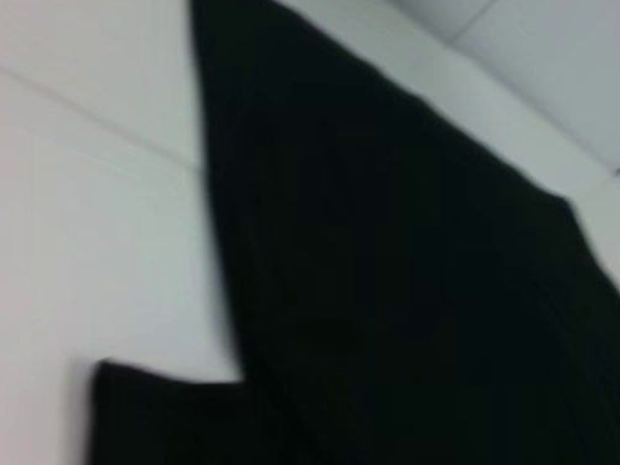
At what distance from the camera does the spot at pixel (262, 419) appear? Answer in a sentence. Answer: I'd estimate 12.3 in.
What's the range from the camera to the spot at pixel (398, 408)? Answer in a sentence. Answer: The depth is 14.9 in.
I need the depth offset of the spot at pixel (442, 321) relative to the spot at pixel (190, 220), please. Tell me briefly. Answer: Something like 4.0 in.
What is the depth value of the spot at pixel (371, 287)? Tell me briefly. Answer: Roughly 17.3 in.
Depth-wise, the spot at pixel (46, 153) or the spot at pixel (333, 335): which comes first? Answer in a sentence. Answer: The spot at pixel (46, 153) is nearer.
